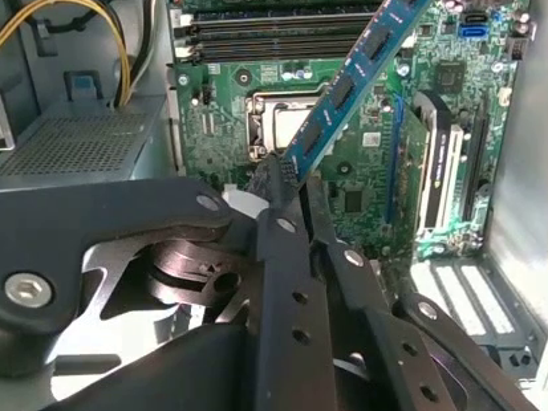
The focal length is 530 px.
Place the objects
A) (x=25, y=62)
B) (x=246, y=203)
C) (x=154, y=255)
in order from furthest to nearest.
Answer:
1. (x=25, y=62)
2. (x=246, y=203)
3. (x=154, y=255)

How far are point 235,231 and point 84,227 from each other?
4.7cm

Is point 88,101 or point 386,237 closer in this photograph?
point 88,101

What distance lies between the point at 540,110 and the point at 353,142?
127 mm

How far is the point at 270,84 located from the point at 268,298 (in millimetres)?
306

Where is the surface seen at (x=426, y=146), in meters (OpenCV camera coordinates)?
(0.094, -0.036, 0.332)

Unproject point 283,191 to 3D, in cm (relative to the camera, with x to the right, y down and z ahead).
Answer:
(0.3, -0.4, 15.1)

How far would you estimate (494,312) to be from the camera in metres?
0.398

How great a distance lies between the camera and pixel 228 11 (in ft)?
1.160

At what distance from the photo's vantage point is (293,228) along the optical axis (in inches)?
5.19

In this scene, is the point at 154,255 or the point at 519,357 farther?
the point at 519,357

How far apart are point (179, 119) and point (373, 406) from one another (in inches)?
13.13

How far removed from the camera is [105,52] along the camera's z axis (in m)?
0.376

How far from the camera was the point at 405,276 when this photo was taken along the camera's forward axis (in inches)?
15.46

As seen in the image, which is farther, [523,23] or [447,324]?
[523,23]

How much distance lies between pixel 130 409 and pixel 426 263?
0.418m

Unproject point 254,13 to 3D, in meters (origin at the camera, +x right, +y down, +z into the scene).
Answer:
(-0.013, -0.124, 0.344)

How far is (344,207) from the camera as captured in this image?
0.433m

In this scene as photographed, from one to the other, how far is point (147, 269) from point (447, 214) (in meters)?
0.356

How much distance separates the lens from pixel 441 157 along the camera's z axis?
33.7 centimetres

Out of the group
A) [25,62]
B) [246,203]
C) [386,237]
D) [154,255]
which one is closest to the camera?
[154,255]

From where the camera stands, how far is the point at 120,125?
13.35 inches

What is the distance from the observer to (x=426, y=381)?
0.293 ft
